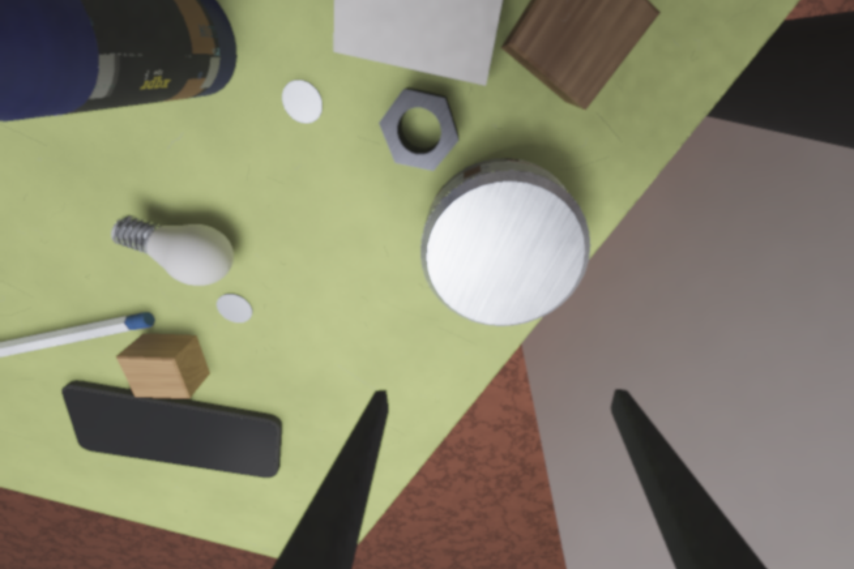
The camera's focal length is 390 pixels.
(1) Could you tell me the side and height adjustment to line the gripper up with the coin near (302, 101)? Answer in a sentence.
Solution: The horizontal and vertical correction to target the coin near (302, 101) is 9.0 centimeters left and 8.1 centimeters up.
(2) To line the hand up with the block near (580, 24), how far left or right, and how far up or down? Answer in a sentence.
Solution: The gripper is lined up with the block near (580, 24) once it moves 3.0 centimeters right and 10.8 centimeters up.
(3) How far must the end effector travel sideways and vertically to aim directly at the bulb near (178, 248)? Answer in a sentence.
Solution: Getting the TCP in line with the bulb near (178, 248) takes 15.4 centimeters left and 1.7 centimeters up.
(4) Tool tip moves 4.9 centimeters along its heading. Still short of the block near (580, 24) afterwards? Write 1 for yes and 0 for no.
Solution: 1
